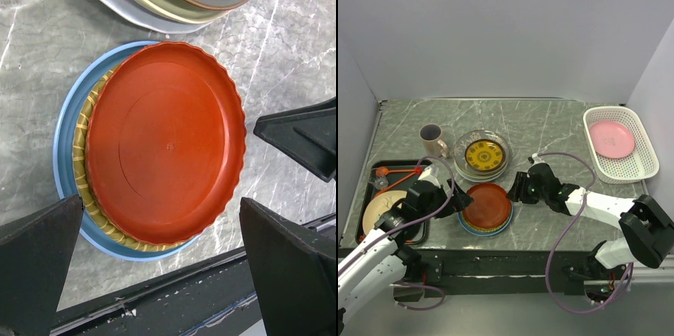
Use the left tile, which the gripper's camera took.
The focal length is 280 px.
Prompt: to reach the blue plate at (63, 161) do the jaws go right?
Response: nope

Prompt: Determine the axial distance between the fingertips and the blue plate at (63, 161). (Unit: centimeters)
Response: 4.9 cm from the fingertips.

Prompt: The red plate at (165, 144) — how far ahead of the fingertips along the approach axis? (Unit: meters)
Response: 0.095 m from the fingertips.

